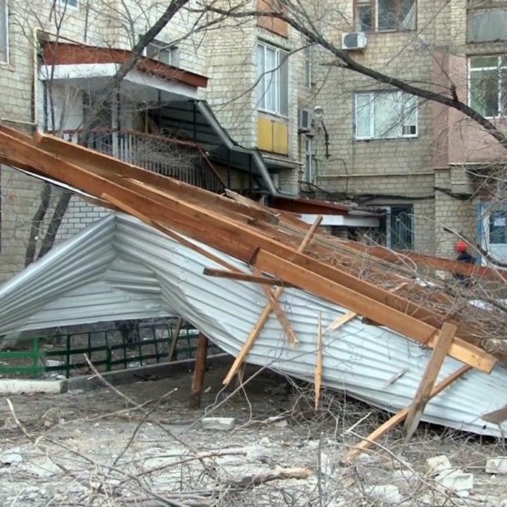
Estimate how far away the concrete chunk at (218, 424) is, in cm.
734.4
